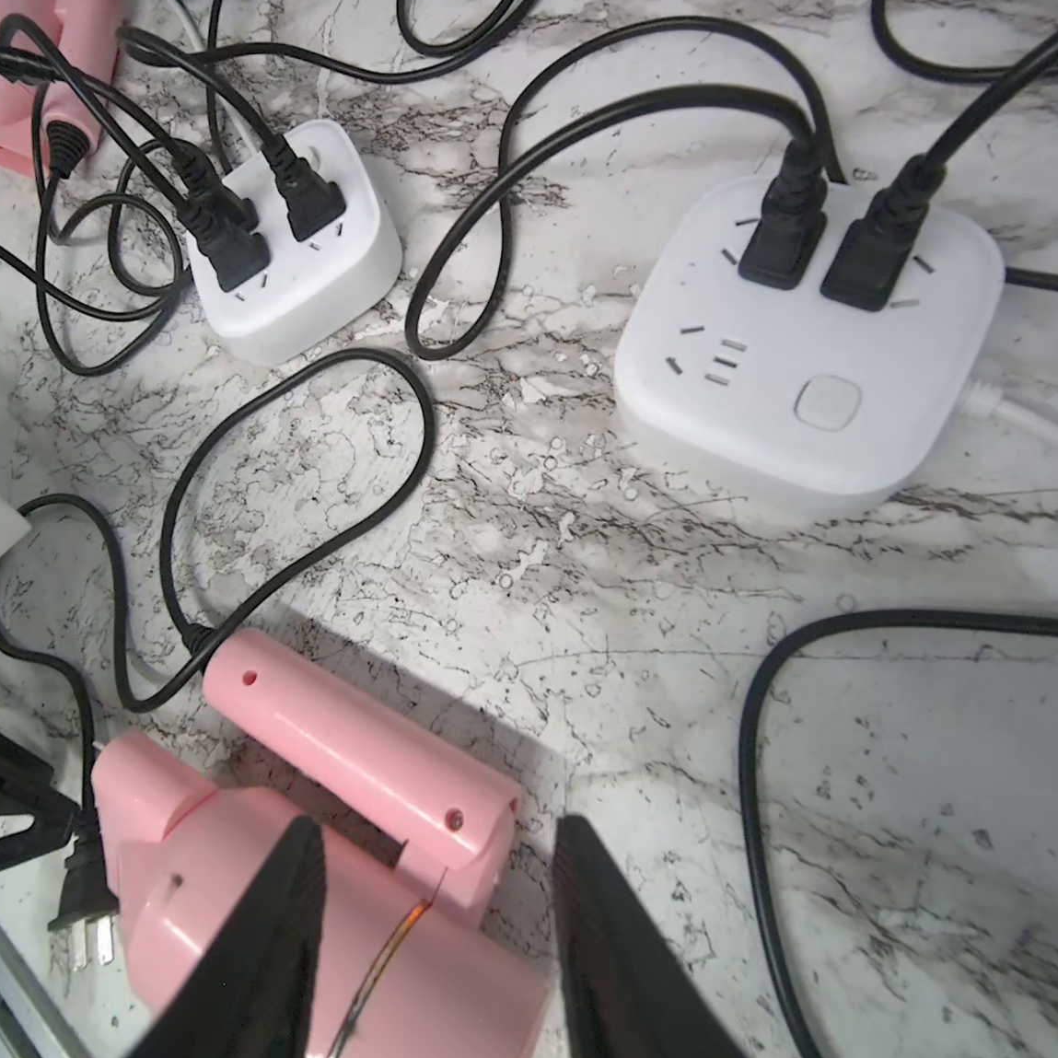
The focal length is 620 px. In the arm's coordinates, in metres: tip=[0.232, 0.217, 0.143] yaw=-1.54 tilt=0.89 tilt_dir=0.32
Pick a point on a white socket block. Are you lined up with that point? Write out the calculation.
White socket block: pixel (330, 275)
Spot straight below the gripper: (571, 809)
Offset right in the image: about -0.087 m
Offset up in the image: about 0.204 m
Image right, in the arm's axes = (cos(yaw), sin(yaw)) = (cos(-1.54), sin(-1.54)) = (0.031, -1.000)
Image up, in the arm's axes = (-sin(yaw), cos(yaw)) = (1.000, 0.031)
Move = offset right * image right + offset up * image up = -0.087 * (0.031, -1.000) + 0.204 * (1.000, 0.031) = (0.201, 0.093) m
Goal = tip + move = (0.232, 0.217) + (0.201, 0.093) = (0.433, 0.310) m
Length of the move = sqrt(0.201^2 + 0.093^2) = 0.221 m
Lined up (within 0.02 m)? 0.221 >= 0.02, so no
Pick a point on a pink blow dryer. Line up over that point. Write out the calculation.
Pink blow dryer: pixel (428, 1000)
Spot straight below the gripper: (571, 809)
Offset right in the image: about -0.033 m
Offset up in the image: about -0.041 m
Image right, in the arm's axes = (cos(yaw), sin(yaw)) = (cos(-1.54), sin(-1.54)) = (0.031, -1.000)
Image up, in the arm's axes = (-sin(yaw), cos(yaw)) = (1.000, 0.031)
Move = offset right * image right + offset up * image up = -0.033 * (0.031, -1.000) + (-0.041) * (1.000, 0.031) = (-0.042, 0.032) m
Goal = tip + move = (0.232, 0.217) + (-0.042, 0.032) = (0.190, 0.249) m
Length of the move = sqrt((-0.042)^2 + 0.032^2) = 0.053 m
Lined up before the move (within 0.02 m)? 0.053 >= 0.02, so no
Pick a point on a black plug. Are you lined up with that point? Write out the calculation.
Black plug: pixel (877, 249)
Spot straight below the gripper: (571, 809)
Offset right in the image: about 0.108 m
Offset up in the image: about 0.146 m
Image right, in the arm's axes = (cos(yaw), sin(yaw)) = (cos(-1.54), sin(-1.54)) = (0.031, -1.000)
Image up, in the arm's axes = (-sin(yaw), cos(yaw)) = (1.000, 0.031)
Move = offset right * image right + offset up * image up = 0.108 * (0.031, -1.000) + 0.146 * (1.000, 0.031) = (0.149, -0.103) m
Goal = tip + move = (0.232, 0.217) + (0.149, -0.103) = (0.381, 0.114) m
Length of the move = sqrt(0.149^2 + (-0.103)^2) = 0.181 m
Lined up (within 0.02 m)? 0.181 >= 0.02, so no
